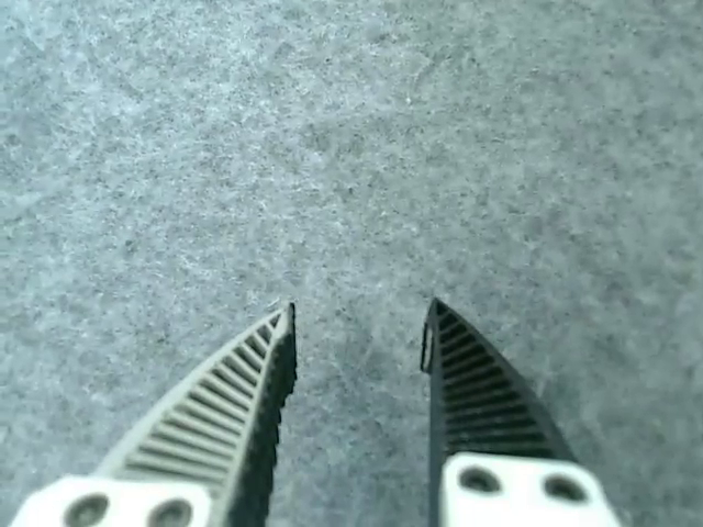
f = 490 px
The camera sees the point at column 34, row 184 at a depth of 155 mm.
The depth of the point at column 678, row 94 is 165 mm.
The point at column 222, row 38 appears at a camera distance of 167 mm.
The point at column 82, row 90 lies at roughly 162 mm from the camera.
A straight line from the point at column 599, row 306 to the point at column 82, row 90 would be 177 mm long.
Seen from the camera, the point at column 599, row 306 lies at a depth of 149 mm.
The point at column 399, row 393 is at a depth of 144 mm.
